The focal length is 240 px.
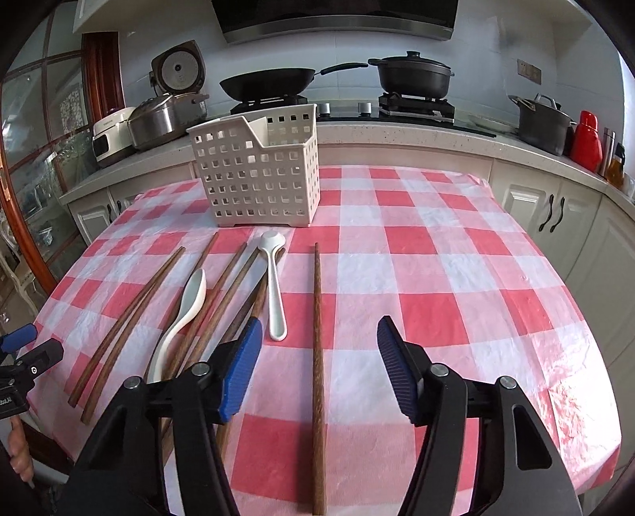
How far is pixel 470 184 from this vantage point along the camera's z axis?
16.22 inches

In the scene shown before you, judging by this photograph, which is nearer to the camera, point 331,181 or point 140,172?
point 331,181

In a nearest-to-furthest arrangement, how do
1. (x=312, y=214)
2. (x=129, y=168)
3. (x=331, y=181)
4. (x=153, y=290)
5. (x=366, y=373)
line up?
1. (x=366, y=373)
2. (x=153, y=290)
3. (x=312, y=214)
4. (x=331, y=181)
5. (x=129, y=168)

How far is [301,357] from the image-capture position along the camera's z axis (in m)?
0.172

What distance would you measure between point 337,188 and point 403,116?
1.213 ft

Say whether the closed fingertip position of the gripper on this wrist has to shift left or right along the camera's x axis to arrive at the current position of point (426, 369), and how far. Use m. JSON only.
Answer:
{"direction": "right", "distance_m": 0.037}

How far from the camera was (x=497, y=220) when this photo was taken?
30.3 cm

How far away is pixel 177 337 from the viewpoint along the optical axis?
0.186 metres

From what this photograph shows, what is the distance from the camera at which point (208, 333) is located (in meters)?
0.186

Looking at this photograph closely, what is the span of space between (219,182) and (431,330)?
28.6cm

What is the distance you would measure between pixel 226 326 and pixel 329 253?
5.14 inches

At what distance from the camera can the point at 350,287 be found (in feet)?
0.733

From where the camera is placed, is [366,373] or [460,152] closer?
[366,373]

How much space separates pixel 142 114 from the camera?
1.840 feet

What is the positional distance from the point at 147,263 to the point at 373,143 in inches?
18.02

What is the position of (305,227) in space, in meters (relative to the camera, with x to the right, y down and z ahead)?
(-0.017, -0.044, 0.309)

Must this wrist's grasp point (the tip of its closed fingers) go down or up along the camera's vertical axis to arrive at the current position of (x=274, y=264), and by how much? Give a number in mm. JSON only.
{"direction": "up", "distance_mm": 34}

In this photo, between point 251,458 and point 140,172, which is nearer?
point 251,458

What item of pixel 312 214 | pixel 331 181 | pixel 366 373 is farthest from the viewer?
pixel 331 181

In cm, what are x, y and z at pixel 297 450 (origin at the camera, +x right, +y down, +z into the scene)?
(-1.3, 11.5, 11.8)

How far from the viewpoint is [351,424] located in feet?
0.427

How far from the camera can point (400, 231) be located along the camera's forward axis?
289mm

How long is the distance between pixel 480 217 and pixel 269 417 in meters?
0.370

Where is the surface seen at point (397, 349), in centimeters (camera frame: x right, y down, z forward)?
(3.1, 3.5, 9.0)

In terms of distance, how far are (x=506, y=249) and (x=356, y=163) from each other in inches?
13.80

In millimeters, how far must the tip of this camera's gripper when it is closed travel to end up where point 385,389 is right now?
69

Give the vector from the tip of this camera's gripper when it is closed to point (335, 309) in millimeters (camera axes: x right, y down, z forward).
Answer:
(13, 3, 76)
